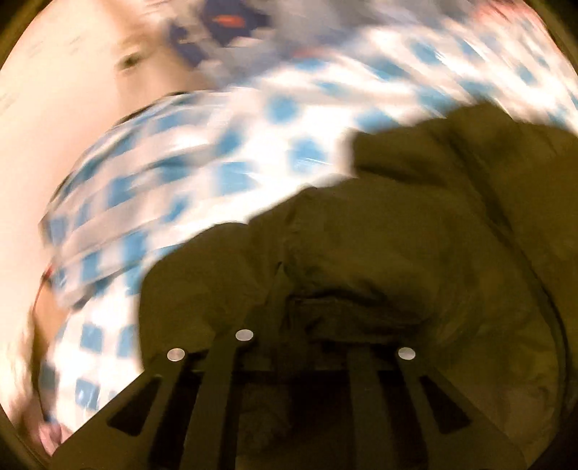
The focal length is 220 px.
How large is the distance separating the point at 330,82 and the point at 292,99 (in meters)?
0.076

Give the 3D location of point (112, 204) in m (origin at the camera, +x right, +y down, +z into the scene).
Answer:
(-0.311, -0.057, 0.304)

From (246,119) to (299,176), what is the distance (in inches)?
6.68

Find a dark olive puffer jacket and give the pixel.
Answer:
(415,223)

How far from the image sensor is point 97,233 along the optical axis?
0.300 m

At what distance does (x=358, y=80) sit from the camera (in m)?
0.301

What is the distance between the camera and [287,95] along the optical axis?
13.37 inches

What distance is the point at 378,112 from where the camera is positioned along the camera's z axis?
11.18 inches

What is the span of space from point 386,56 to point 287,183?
0.290 m

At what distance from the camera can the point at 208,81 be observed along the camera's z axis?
51.8 centimetres

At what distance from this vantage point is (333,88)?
1.024 ft

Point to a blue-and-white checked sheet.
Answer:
[202, 152]

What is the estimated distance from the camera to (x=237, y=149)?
1.169ft

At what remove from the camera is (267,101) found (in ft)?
1.164

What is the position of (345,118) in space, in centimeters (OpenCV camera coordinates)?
(9.1, -18.2, 30.5)

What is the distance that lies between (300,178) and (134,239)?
0.295 m
